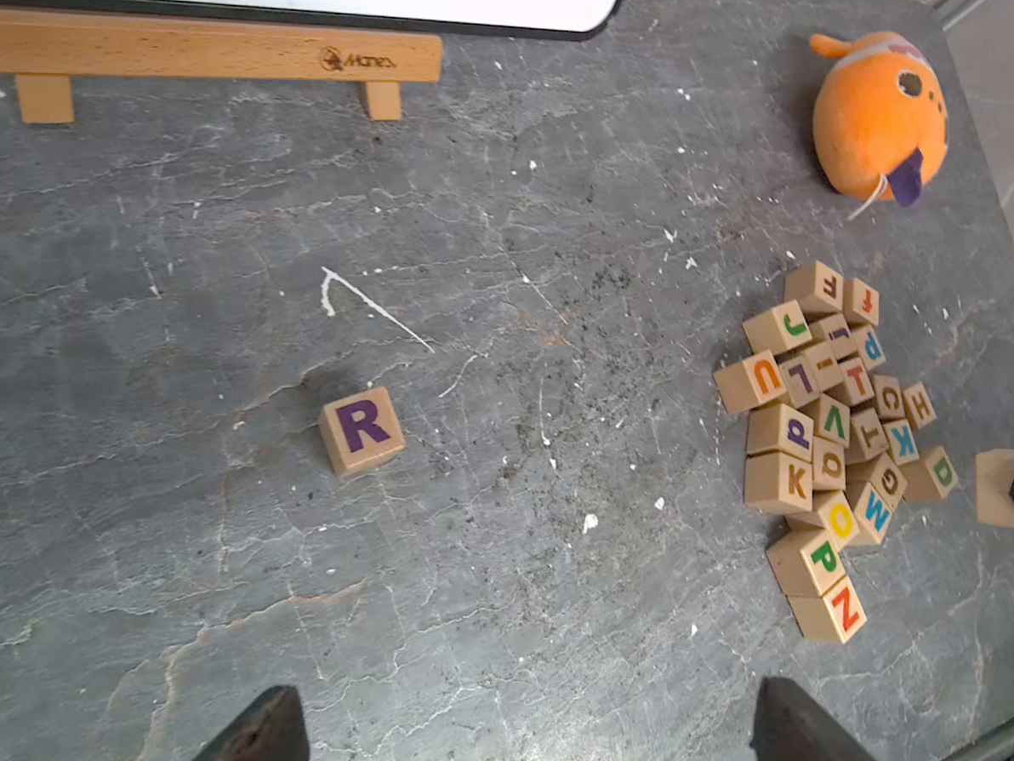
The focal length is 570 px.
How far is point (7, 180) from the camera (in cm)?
24.7
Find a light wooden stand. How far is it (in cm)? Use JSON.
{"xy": [46, 46], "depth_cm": 21.8}
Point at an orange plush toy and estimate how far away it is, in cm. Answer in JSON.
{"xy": [880, 106], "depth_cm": 43.7}
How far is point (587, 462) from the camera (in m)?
0.338
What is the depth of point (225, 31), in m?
0.243
